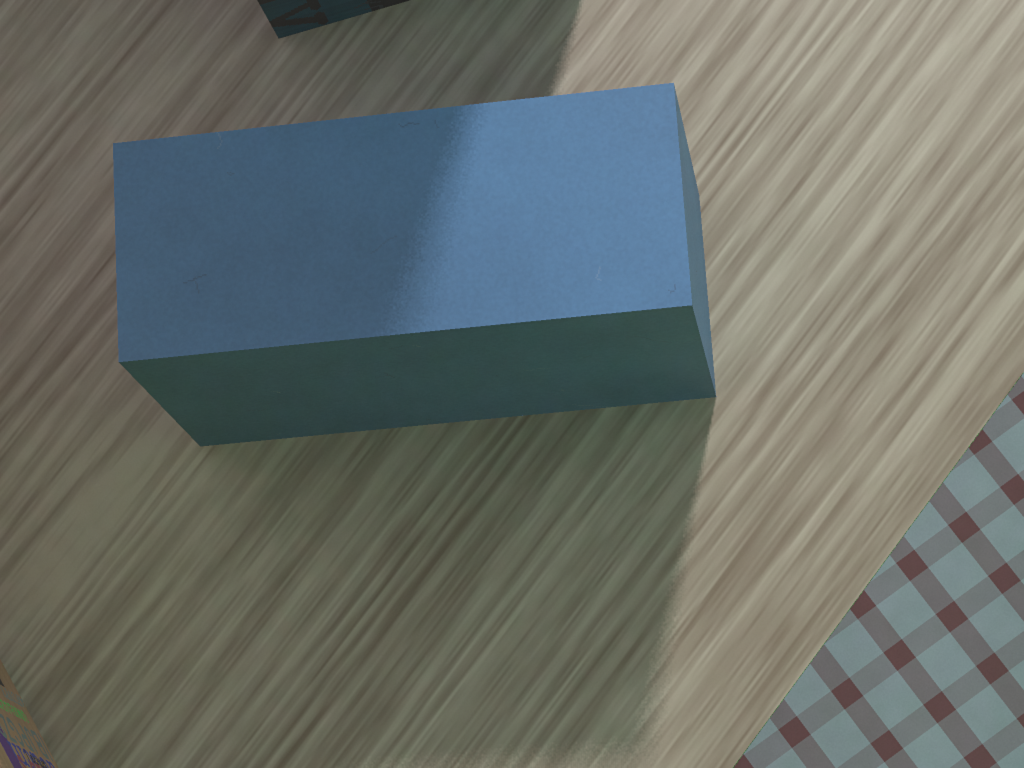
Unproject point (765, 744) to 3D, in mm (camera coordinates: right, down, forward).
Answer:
(109, 155, 1269)

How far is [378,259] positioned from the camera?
18.60 inches

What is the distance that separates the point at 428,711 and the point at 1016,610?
31.36 inches

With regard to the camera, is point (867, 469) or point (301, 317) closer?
point (301, 317)

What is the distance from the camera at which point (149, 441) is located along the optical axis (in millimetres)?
529

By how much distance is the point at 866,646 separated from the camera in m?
1.274

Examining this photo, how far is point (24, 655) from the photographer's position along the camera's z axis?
1.710 ft

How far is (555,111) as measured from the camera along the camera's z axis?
1.558ft

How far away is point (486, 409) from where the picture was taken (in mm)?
515

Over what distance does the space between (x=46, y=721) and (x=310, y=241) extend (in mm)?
105

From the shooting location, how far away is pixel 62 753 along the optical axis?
51.5cm

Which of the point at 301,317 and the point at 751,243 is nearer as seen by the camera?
the point at 301,317

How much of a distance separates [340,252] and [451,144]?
0.99 inches

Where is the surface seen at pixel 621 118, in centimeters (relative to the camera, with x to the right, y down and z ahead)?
(1.8, -4.3, 47.3)

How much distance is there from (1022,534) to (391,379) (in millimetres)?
824

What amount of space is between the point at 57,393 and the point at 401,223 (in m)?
0.092

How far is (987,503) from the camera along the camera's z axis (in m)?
1.284

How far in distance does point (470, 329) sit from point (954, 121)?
0.109 m

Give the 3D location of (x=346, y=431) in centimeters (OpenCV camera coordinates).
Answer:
(-2.9, 0.8, 52.3)

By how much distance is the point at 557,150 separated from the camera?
47.3 centimetres
